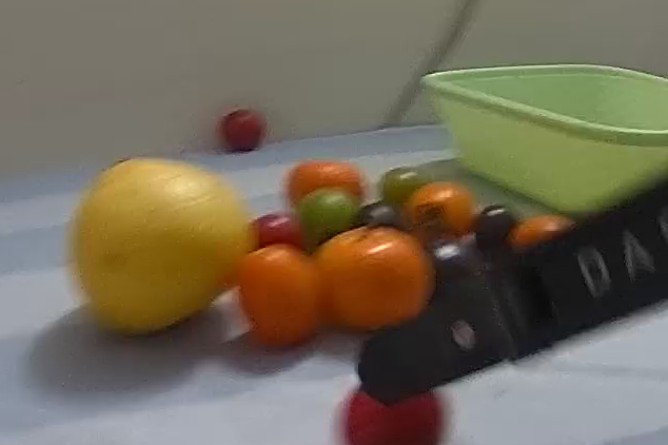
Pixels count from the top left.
Given a maximum jaw aperture of 90 mm, is the yellow fruit seen at (x=162, y=236) too wide to be grasped between the jaws? (Y/N)

N

To reach the green tub seen at (x=572, y=140), which way would the orange tomato seen at (x=378, y=274) need to slide across the image, right or left?

right

To drag the green tub seen at (x=572, y=140) across to the yellow fruit seen at (x=162, y=236), does it go up or down in the image?

down

Going by the image alone, is the yellow fruit seen at (x=162, y=236) on the right or the left of the green tub seen at (x=572, y=140)?

left

Compared to the green tub seen at (x=572, y=140), is the orange tomato seen at (x=378, y=274) down or up on screen?

down

